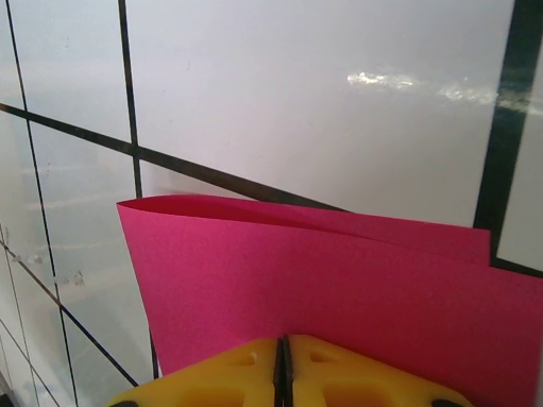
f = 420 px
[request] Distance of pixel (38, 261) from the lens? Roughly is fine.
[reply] Depth: 9 in.
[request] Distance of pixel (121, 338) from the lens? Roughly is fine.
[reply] Depth: 7 in.
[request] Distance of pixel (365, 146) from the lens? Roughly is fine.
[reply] Depth: 3 in.
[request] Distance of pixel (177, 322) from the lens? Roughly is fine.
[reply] Depth: 4 in.
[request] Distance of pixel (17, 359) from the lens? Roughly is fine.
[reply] Depth: 14 in.
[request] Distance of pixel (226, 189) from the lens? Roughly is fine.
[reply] Depth: 4 in.
